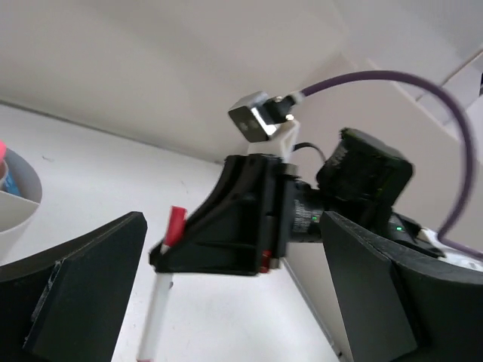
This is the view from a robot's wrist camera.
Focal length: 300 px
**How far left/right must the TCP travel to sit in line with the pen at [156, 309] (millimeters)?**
60 millimeters left

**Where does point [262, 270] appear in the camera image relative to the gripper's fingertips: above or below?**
below

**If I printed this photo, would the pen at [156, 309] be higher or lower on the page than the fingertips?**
lower

